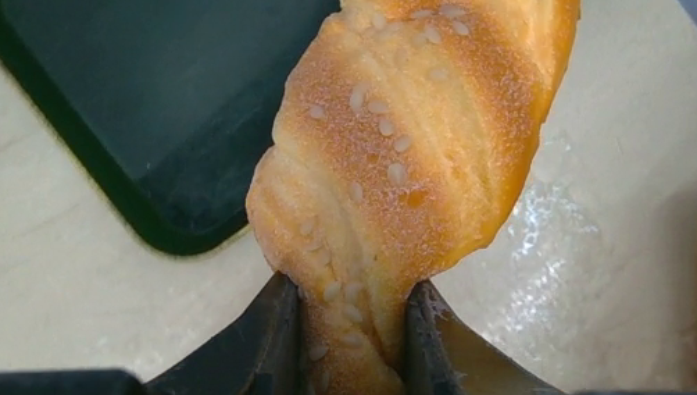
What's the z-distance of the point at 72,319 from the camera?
32.4 centimetres.
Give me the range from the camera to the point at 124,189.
30.6 centimetres.
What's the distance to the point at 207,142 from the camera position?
30.9 centimetres.
